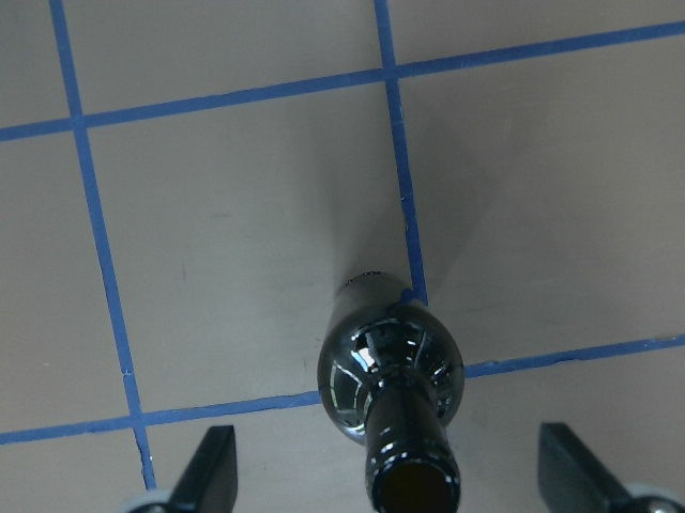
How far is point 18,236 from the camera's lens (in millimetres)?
385

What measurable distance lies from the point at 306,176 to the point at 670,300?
0.996ft

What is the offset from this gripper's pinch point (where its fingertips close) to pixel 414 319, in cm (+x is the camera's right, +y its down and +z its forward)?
(2.0, -2.8, 7.6)

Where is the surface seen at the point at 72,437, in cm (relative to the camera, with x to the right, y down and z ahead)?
(-22.5, 14.9, 40.3)

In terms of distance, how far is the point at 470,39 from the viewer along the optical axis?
0.370m

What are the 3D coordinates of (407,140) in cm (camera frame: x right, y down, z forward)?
(4.6, -8.8, 37.8)

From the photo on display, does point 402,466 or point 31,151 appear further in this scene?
point 31,151

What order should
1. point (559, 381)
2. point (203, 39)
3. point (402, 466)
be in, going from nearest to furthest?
point (402, 466) → point (203, 39) → point (559, 381)

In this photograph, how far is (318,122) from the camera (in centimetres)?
37.6

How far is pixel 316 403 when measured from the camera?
1.311 ft

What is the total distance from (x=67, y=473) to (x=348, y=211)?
31.7cm

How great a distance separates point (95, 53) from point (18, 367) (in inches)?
10.03

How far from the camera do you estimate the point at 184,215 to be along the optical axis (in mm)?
384

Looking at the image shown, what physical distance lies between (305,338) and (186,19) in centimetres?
25.8

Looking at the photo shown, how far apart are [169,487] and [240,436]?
2.94 inches

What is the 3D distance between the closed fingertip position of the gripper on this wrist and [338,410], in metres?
0.075

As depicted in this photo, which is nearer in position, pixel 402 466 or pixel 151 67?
pixel 402 466

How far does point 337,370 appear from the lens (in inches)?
9.06

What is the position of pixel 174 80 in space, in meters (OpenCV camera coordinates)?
(-0.130, -0.132, 0.373)

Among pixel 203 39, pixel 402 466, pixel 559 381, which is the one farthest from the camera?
pixel 559 381

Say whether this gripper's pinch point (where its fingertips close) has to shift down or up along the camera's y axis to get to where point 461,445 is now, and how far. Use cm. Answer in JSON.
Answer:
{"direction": "down", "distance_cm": 9.6}

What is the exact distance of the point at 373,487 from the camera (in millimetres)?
145

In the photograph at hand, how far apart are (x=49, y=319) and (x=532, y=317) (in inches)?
15.09

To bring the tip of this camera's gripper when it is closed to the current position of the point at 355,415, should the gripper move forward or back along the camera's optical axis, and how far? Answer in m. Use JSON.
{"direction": "forward", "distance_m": 0.065}

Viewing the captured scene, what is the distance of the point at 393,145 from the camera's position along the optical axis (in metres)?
0.378

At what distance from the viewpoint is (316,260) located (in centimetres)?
38.7

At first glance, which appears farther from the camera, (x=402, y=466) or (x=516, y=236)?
(x=516, y=236)
